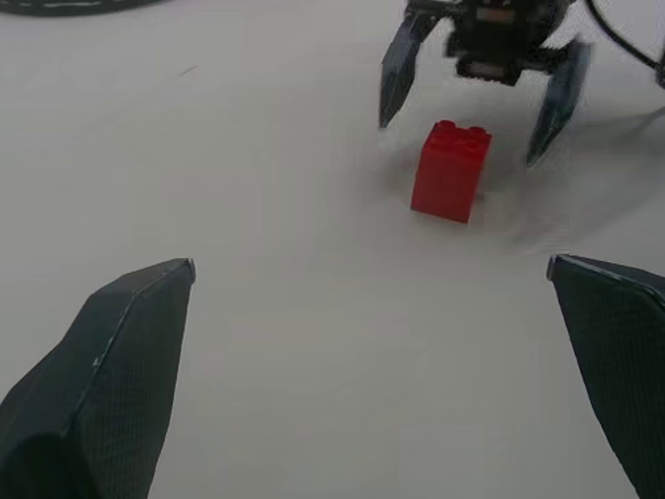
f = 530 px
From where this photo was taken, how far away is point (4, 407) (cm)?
5.9 cm, roughly.
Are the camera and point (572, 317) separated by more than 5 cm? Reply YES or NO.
YES
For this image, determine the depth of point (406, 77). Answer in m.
Point (406, 77) sits about 0.299 m away.
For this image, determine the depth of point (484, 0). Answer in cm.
It's 25.8 cm away.
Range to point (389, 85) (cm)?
That's 29.1 cm.
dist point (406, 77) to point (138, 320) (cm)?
About 26.0 cm, straight-line.
